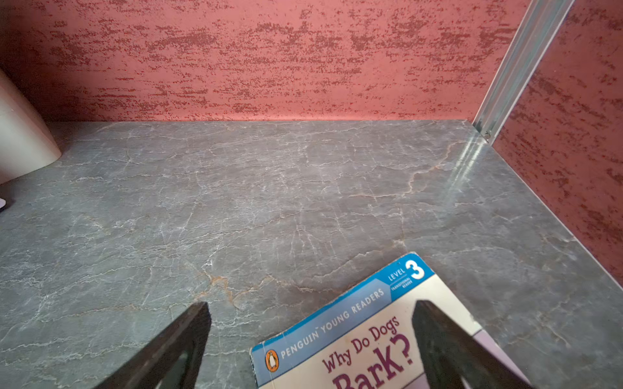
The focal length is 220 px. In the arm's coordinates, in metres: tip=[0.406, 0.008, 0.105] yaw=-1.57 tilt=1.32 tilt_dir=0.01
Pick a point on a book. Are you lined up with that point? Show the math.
Book: at (351, 347)
Where the gripper would land, going straight down: (314, 368)
Gap right in the image ~ 0.026 m
Gap up in the image ~ 0.010 m
Image right, in the arm's axes = (cos(yaw), sin(yaw)) = (cos(-1.57), sin(-1.57)) = (0.001, -1.000)
Image up, in the arm's axes = (-sin(yaw), cos(yaw)) = (1.000, 0.001)
Move = gap right * image right + gap up * image up = 0.026 * (0.001, -1.000) + 0.010 * (1.000, 0.001) = (0.010, -0.026) m
New position = tip + move = (0.406, 0.008) + (0.010, -0.026) = (0.416, -0.018) m
Length of the move = sqrt(0.010**2 + (-0.026)**2) = 0.028 m
Lined up (within 0.02 m)? 0.028 >= 0.02, so no
